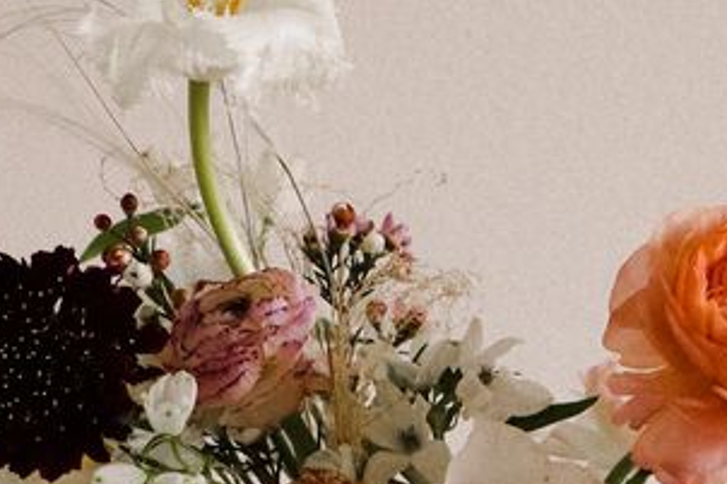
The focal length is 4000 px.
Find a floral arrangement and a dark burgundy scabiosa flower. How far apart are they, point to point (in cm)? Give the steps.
Floral arrangement: at (473, 475), depth ≈ 128.3 cm
Dark burgundy scabiosa flower: at (37, 357), depth ≈ 127.4 cm
Offset across the image ≈ 14.4 cm
Depth offset = 128.3 - 127.4 = 0.9 cm
Distance = sqrt(offset across the image^2 + depth offset^2) = sqrt(14.4^2 + 0.9^2) = 14.4 cm
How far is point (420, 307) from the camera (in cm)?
133.2
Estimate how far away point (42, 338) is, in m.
1.275
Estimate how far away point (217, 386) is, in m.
1.281
